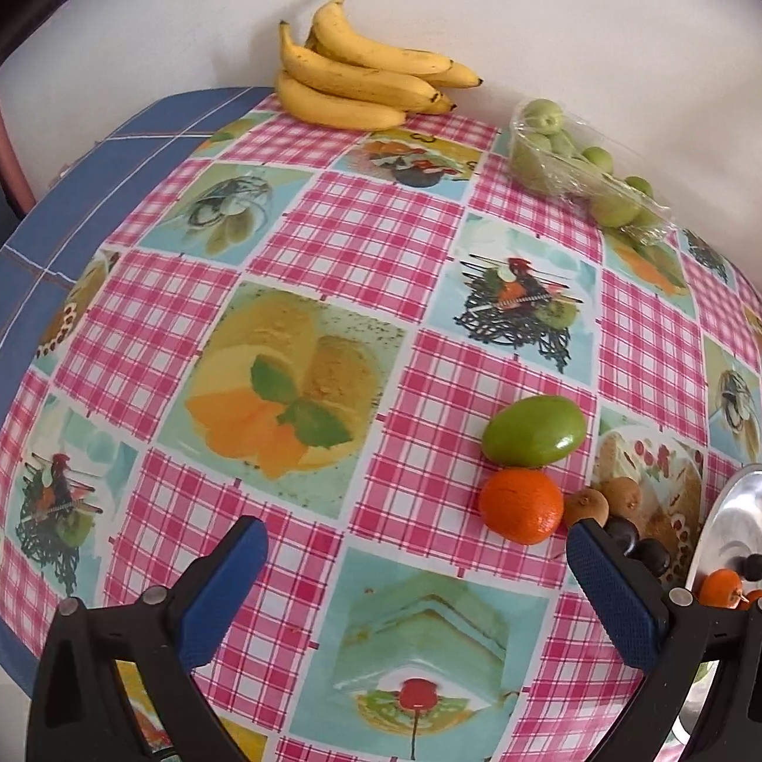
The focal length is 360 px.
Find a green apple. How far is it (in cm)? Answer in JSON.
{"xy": [595, 155], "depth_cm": 27.7}
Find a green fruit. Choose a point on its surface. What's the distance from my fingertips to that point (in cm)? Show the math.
Where the fingertips would meet: pixel (413, 506), depth ≈ 13.1 cm
Green fruit: pixel (530, 435), depth ≈ 16.9 cm
Forward = object depth - fingertip depth = 16.9 - 13.1 = 3.8 cm
Right of the fingertips ≈ 5.7 cm
Down from the fingertips ≈ -2.4 cm
Distance = √(forward² + right² + down²) = √(3.8² + 5.7² + (-2.4)²) = 7.3 cm
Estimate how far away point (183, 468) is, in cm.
16.5
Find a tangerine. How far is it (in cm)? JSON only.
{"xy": [520, 503], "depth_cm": 15.3}
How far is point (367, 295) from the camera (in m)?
0.215
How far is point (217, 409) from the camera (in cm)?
17.9
